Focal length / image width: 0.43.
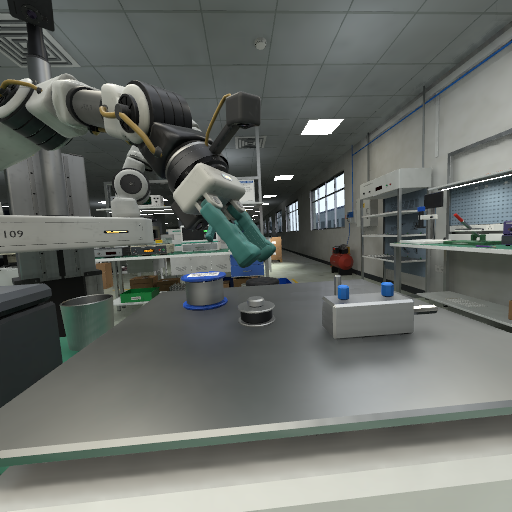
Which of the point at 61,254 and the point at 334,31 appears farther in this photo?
the point at 334,31

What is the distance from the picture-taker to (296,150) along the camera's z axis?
17.024 feet

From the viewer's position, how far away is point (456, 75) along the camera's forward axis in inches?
103.33

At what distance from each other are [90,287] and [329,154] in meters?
5.857

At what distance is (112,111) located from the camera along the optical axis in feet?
0.900

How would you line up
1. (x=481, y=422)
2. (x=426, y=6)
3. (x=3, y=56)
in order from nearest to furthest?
1. (x=481, y=422)
2. (x=426, y=6)
3. (x=3, y=56)

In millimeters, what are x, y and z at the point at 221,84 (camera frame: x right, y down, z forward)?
(-411, -2041, 2802)

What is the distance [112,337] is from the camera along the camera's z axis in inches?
8.81

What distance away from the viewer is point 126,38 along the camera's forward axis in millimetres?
2099

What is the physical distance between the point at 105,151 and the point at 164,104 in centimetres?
564.1

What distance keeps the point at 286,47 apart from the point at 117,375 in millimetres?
3027

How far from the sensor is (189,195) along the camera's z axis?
8.88 inches

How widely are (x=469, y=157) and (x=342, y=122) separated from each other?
6.592 ft

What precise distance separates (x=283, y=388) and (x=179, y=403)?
59 millimetres

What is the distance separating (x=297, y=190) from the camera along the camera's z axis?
398.10 inches

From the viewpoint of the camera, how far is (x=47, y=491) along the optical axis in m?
0.109

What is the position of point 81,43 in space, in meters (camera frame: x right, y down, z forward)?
(-1.577, -1.920, 2.127)

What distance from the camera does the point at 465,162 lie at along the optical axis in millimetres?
2619

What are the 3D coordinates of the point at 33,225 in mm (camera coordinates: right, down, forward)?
(-491, -67, 520)

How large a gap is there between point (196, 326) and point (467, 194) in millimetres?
3431

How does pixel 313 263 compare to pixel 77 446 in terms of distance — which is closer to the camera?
pixel 77 446

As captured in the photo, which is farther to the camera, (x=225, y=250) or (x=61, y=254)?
(x=225, y=250)

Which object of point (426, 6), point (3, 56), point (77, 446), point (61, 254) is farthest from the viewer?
point (3, 56)
